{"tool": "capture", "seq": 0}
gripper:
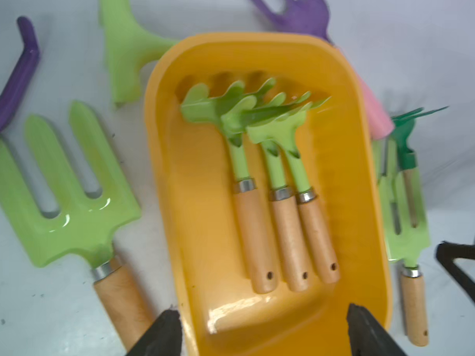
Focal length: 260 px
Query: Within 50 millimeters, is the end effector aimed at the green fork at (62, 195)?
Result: nope
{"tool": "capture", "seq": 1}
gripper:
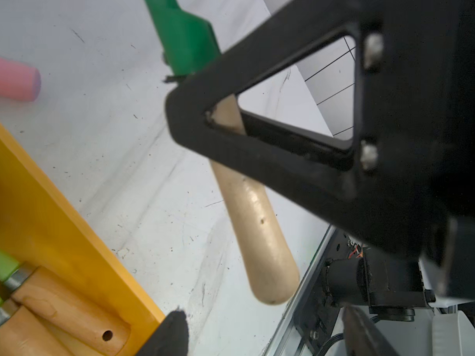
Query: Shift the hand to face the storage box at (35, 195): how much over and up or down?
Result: 131 millimeters left, then 5 millimeters up
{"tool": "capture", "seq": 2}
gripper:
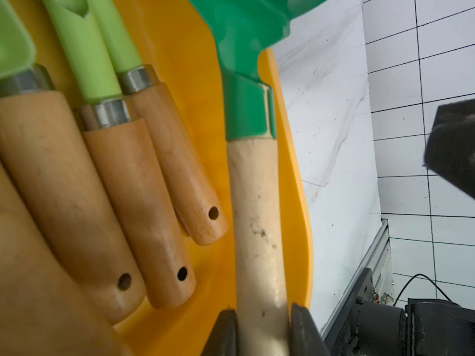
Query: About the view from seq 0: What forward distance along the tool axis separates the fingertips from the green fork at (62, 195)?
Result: 90 millimeters
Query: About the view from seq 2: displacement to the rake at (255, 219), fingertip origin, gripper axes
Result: 0 millimeters right, then 43 millimeters up, then 2 millimeters back
